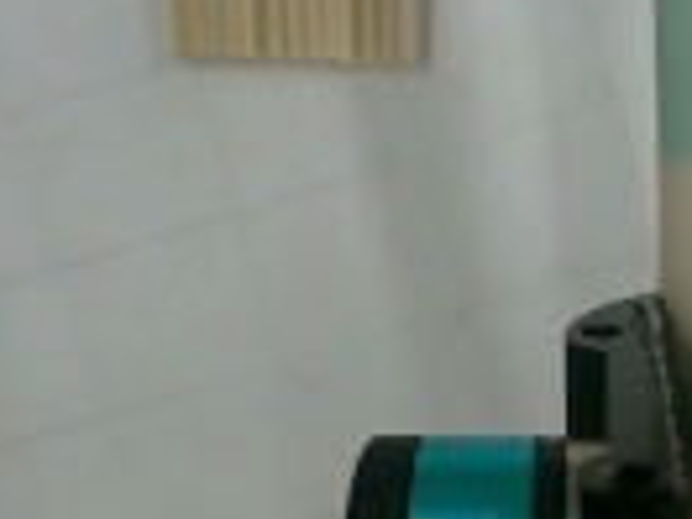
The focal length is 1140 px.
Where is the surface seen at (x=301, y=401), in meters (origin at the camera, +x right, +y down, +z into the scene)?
(-0.005, 0.018, 0.145)

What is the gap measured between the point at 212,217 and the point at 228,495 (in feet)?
0.114

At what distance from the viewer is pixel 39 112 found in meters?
0.155

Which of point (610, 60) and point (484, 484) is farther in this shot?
point (610, 60)

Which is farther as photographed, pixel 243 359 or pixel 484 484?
pixel 243 359

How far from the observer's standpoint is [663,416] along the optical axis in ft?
0.270

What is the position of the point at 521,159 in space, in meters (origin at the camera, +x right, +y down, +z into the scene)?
(0.022, -0.012, 0.139)

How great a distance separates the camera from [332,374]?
0.145m

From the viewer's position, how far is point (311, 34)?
0.142 meters

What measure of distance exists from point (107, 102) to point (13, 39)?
14 mm

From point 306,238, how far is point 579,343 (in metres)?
0.054

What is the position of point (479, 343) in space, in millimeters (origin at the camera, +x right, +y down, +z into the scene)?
(17, 10, 140)

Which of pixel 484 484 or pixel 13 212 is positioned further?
pixel 13 212

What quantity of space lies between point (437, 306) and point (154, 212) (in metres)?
0.037

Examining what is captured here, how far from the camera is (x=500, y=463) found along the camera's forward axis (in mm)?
87

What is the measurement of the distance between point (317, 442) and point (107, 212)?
0.039 m

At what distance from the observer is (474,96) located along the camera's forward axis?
0.463ft

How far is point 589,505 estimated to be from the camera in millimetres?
72

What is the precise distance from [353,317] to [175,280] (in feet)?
0.075

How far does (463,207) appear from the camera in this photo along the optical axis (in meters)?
0.141

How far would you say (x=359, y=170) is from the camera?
144 millimetres
